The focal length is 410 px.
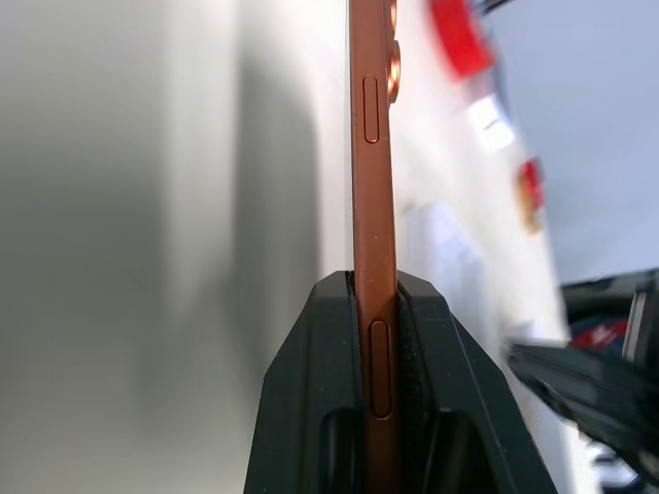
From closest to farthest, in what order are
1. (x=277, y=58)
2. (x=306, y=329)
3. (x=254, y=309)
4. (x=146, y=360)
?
(x=306, y=329) < (x=146, y=360) < (x=254, y=309) < (x=277, y=58)

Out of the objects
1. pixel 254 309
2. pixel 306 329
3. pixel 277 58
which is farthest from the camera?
pixel 277 58

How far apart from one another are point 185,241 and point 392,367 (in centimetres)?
8.2

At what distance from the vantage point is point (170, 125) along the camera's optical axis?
0.135 meters

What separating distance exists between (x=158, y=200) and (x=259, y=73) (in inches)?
3.55

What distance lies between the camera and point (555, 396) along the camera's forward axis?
14.9cm

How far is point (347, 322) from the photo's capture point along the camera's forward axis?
0.229 ft

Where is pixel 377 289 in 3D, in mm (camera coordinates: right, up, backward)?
(9, -8, -78)

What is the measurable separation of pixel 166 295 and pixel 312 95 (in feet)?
0.461

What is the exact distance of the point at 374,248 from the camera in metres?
0.080

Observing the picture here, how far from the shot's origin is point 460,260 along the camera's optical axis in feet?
1.012

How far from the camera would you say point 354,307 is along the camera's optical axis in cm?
7.6

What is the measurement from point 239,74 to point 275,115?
2.3cm

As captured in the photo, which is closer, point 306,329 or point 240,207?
point 306,329

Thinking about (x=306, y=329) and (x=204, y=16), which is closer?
(x=306, y=329)

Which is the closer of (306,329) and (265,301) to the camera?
(306,329)

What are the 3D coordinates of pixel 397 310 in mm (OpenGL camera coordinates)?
(13, -12, -78)

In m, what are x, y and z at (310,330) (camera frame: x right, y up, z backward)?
(-0.003, -0.014, -0.069)

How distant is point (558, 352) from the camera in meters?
0.146

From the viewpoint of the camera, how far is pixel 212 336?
4.97 inches

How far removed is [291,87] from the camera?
0.658 feet
